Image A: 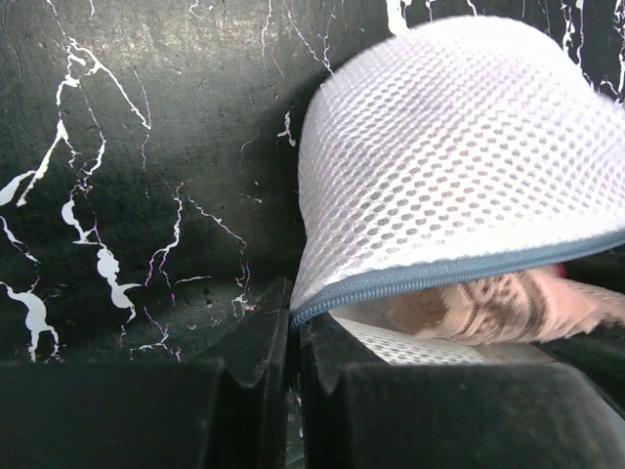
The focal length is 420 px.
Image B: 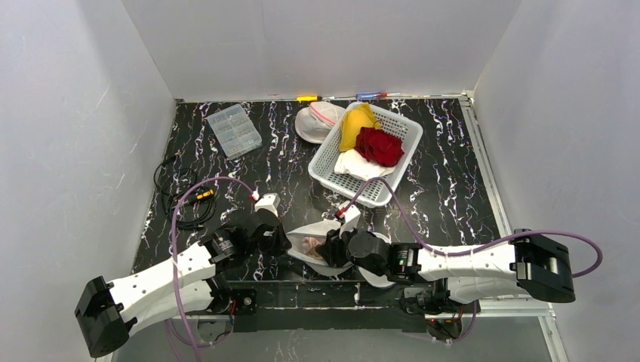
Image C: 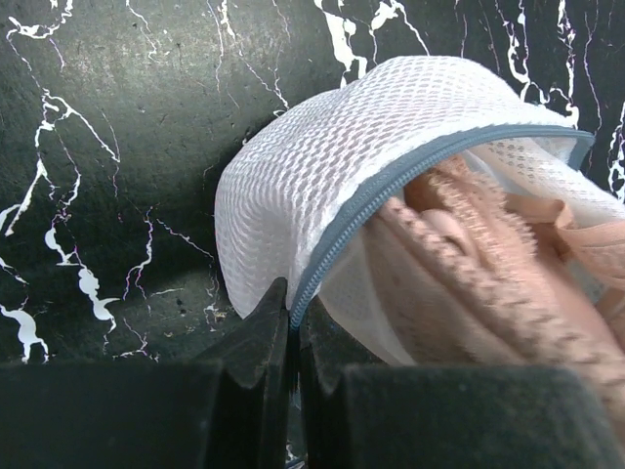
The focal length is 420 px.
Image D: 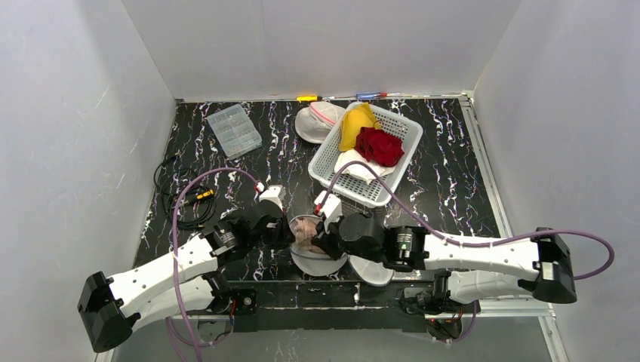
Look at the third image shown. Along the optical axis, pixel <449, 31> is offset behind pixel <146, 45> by 7.2 cm.
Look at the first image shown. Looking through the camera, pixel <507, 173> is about 11.4 cm away.
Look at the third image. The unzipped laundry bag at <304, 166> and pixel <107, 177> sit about 11.4 cm from each other.
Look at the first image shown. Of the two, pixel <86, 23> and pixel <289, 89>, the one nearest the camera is pixel <86, 23>.
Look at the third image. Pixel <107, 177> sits 19.6 cm from the camera.
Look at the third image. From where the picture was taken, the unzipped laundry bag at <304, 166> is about 13.1 cm away.
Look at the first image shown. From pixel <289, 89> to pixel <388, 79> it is 6.6 cm.
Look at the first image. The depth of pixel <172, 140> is 17.8 cm.
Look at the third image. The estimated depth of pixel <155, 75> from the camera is 19.6 cm.
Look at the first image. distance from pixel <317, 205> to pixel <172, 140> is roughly 8.6 cm
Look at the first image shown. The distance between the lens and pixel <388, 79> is 14.3 cm.
